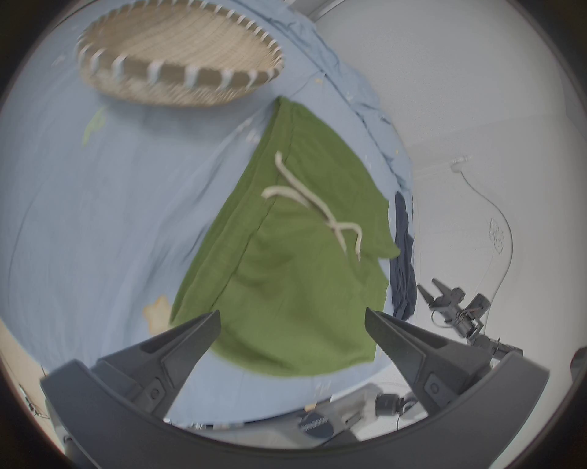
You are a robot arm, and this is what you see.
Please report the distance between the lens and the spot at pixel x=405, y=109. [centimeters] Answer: About 105.4 cm.
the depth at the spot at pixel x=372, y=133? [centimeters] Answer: About 56.2 cm.
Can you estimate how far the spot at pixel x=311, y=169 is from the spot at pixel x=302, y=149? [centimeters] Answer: About 3.1 cm.
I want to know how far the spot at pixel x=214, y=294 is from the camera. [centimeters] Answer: About 12.3 cm.
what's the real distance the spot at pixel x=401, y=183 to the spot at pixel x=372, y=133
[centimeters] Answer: About 36.2 cm.
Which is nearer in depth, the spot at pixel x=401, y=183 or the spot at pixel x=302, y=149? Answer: The spot at pixel x=302, y=149.
